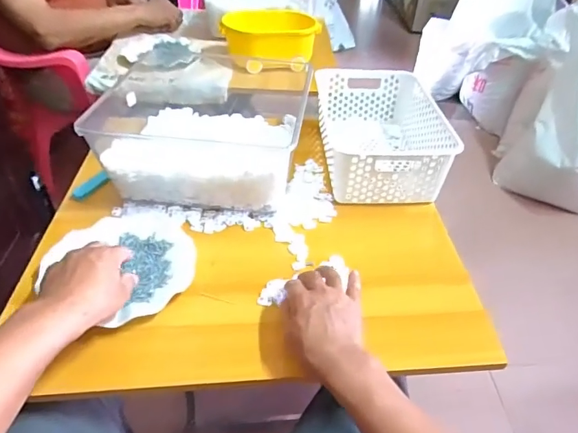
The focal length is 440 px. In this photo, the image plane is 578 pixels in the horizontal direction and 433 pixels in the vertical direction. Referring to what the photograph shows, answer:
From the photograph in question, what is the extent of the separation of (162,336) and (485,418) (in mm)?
801

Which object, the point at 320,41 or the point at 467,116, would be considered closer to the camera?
the point at 320,41

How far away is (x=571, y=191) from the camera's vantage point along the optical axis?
1413mm

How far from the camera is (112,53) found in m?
1.124

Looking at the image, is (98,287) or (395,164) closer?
(98,287)

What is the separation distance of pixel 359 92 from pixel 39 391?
71.7 centimetres

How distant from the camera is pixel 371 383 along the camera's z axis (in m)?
0.403

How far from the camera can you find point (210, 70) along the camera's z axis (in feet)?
3.476

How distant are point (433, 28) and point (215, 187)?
1838 mm

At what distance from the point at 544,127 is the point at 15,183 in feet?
5.230

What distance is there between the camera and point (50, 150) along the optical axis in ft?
4.552

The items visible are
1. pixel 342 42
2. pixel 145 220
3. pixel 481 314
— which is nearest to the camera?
pixel 481 314

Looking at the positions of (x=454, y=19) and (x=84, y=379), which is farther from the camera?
(x=454, y=19)

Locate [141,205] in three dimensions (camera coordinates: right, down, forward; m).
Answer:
(-0.226, -0.016, 0.691)

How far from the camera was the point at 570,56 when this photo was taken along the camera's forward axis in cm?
139.0

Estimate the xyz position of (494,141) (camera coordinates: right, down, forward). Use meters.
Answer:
(0.898, -0.326, 1.841)

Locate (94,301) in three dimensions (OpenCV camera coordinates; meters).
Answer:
(-0.193, 0.085, 0.451)

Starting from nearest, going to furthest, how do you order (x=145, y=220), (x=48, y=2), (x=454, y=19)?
(x=145, y=220) → (x=48, y=2) → (x=454, y=19)

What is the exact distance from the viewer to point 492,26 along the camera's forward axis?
1708 mm

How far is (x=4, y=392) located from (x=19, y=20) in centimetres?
105.2

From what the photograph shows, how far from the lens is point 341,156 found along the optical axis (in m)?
0.650

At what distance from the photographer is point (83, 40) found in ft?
3.870

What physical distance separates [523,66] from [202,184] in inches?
62.35
